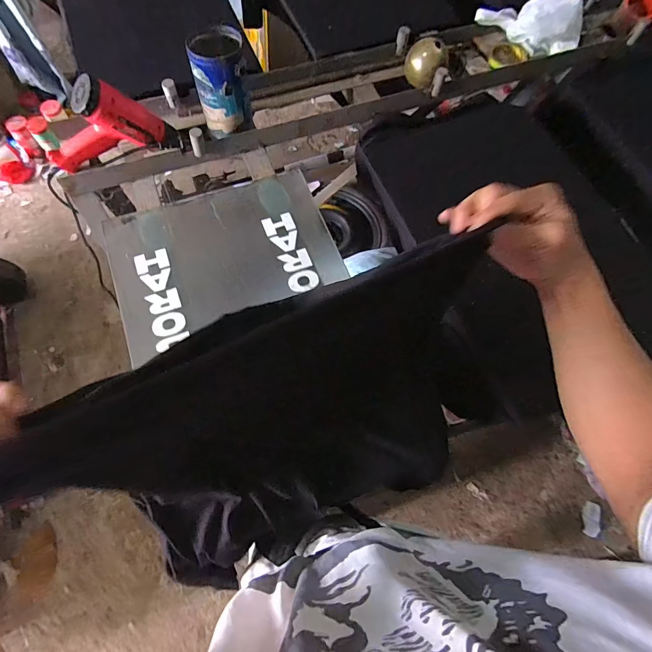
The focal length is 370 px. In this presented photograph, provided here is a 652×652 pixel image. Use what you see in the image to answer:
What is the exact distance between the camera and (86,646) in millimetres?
1140

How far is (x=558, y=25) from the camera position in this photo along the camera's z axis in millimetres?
880

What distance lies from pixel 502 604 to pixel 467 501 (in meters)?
1.301

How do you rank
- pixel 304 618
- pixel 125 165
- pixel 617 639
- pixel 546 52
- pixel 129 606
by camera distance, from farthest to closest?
pixel 129 606 > pixel 546 52 > pixel 125 165 > pixel 304 618 > pixel 617 639

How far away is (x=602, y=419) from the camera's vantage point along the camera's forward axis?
0.390m

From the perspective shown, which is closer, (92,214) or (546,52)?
(92,214)

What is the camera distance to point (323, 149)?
204.6 centimetres

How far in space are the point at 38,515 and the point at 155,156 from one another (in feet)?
4.179

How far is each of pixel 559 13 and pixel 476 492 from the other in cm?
143.6

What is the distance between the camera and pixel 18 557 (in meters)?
1.174

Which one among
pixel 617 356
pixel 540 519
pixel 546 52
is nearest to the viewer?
pixel 617 356

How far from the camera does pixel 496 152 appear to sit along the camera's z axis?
96.8 cm

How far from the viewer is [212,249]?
0.700 m

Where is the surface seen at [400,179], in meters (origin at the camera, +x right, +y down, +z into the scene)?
(0.197, -0.398, 1.031)

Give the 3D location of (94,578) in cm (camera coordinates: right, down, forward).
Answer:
(-78.0, 84.3, 120.8)

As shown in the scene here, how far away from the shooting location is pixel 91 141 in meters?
0.714

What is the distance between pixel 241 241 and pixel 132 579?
1.221 meters

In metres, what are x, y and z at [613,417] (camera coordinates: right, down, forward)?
(0.277, 0.088, 0.380)

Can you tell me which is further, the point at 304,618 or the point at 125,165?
the point at 125,165

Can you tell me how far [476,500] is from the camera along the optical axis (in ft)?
4.718

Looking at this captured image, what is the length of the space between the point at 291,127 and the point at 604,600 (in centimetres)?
87.1

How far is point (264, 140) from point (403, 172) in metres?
0.397

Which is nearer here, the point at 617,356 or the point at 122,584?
the point at 617,356
